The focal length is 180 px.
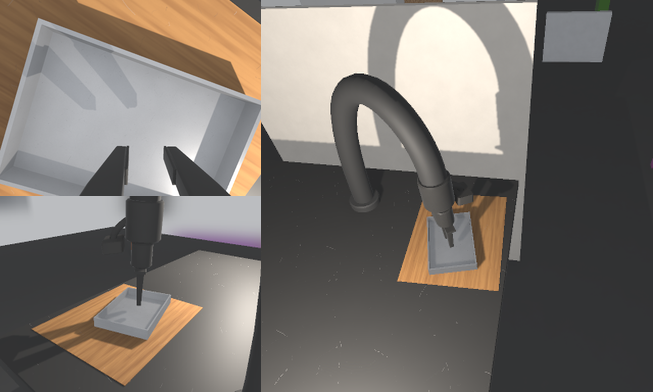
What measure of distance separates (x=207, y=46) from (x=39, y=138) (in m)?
0.155

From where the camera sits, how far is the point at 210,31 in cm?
14.4

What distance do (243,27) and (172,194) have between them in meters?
0.153

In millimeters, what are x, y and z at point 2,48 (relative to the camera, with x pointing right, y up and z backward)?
(-98, 38, -142)

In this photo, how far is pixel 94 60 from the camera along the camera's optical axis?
0.141m

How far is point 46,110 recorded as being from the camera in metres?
0.144

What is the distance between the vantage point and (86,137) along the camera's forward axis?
5.80 inches

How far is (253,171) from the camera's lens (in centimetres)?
15.8

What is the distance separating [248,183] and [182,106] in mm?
98

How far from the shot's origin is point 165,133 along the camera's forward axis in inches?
5.86

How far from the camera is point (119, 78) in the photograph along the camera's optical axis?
0.143m

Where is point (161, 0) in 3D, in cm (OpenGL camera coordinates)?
(2.4, 7.7, -14.1)

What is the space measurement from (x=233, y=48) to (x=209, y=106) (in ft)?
0.172

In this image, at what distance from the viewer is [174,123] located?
0.486 feet

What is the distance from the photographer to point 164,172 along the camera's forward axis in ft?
0.500

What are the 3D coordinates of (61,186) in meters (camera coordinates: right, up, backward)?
(-0.054, -0.070, -0.143)
